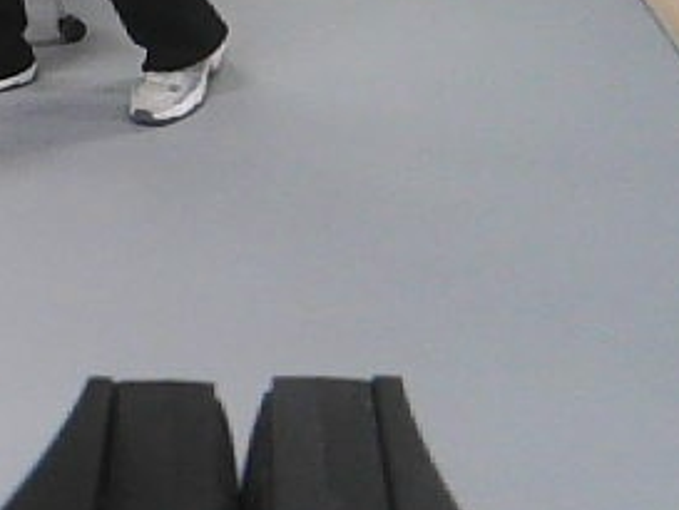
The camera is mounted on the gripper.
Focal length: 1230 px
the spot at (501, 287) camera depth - 1.68 meters
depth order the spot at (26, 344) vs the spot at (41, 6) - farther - the spot at (41, 6)
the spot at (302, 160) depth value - 1.97 meters
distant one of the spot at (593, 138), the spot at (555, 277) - the spot at (593, 138)
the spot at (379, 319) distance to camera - 1.62 meters
